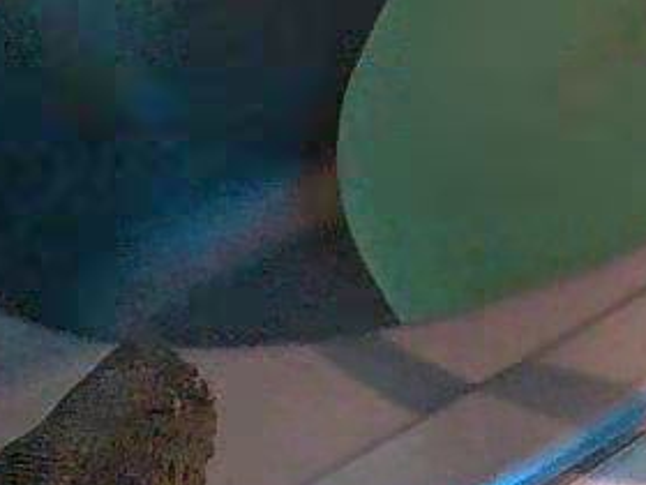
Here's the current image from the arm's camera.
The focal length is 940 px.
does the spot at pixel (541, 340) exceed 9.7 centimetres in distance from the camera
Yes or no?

yes

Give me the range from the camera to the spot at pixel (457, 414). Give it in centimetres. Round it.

14 centimetres

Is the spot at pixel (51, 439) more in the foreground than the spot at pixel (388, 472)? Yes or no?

yes

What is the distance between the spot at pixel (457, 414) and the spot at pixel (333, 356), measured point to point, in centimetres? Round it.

3 centimetres

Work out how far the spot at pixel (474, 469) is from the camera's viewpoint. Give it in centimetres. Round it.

13 centimetres

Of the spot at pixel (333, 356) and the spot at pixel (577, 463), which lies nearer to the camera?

the spot at pixel (577, 463)

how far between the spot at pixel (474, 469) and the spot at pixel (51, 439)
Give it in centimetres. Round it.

7 centimetres

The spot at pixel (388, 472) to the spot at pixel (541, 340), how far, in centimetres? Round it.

3 centimetres

